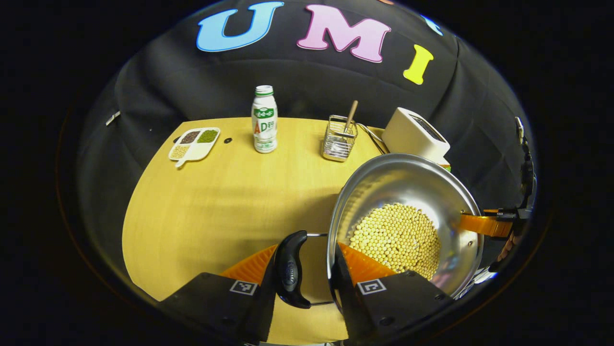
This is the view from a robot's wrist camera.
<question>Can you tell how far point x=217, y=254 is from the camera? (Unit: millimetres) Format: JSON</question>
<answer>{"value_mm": 220}</answer>
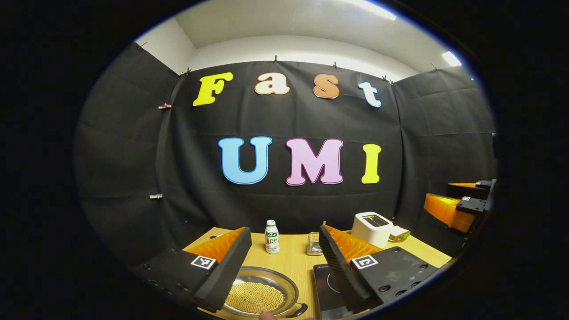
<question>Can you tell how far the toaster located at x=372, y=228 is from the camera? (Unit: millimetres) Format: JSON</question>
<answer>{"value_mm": 426}</answer>
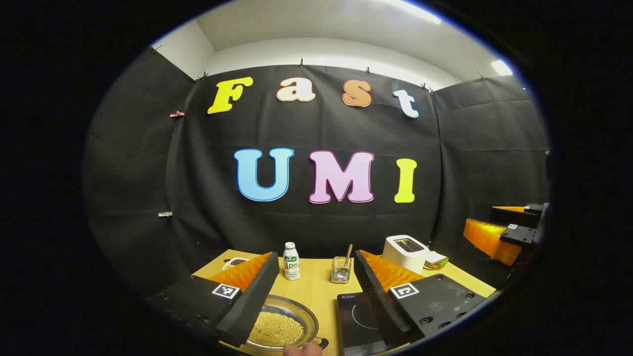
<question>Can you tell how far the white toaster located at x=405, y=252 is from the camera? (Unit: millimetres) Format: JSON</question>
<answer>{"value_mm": 442}</answer>
